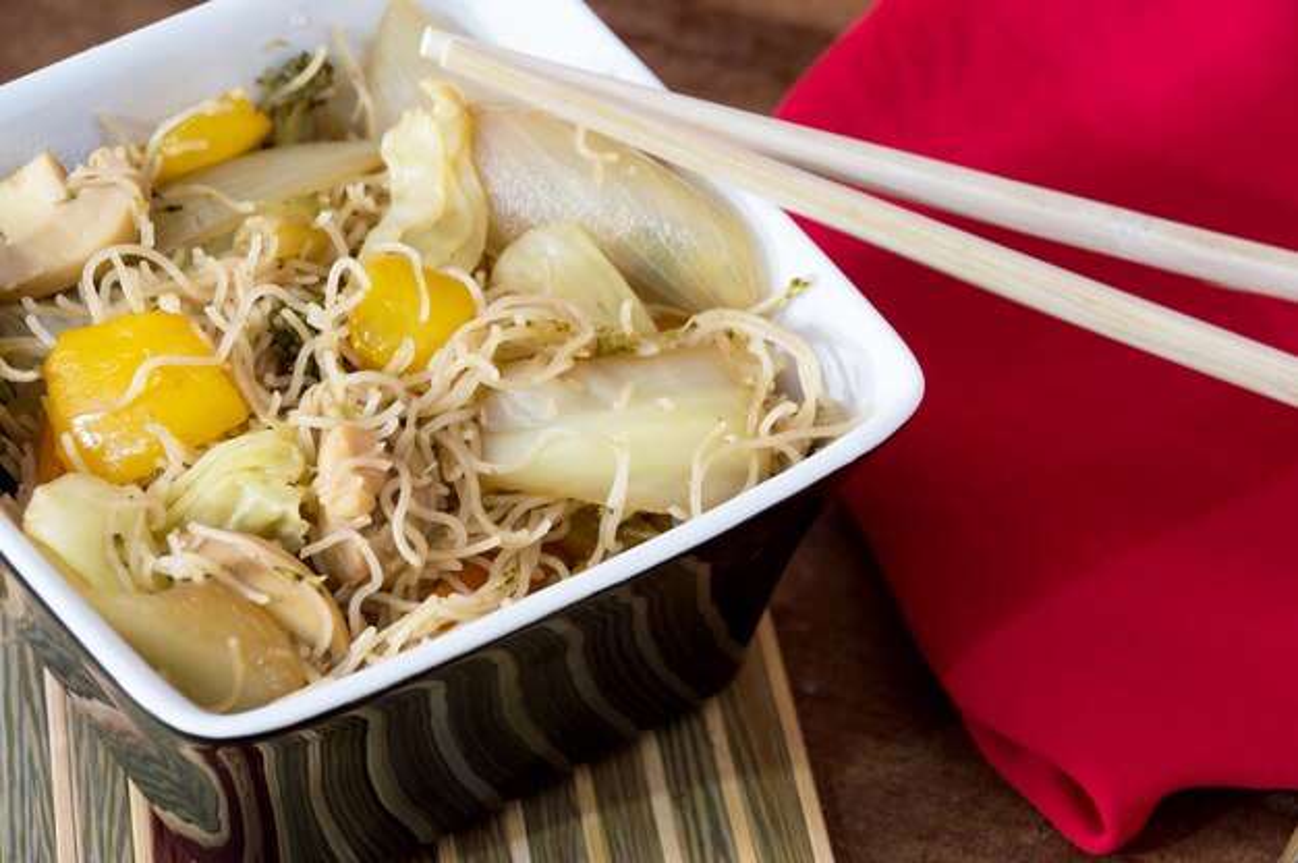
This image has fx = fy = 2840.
From the image, the width of the yellow bell pepper piece near (160, 401) is estimated at 3.0 centimeters.
The camera's distance to the yellow bell pepper piece near (160, 401) comes out to 45.3 centimeters.
The camera is separated from the mushroom slice near (276, 586) by 44.1 centimeters.
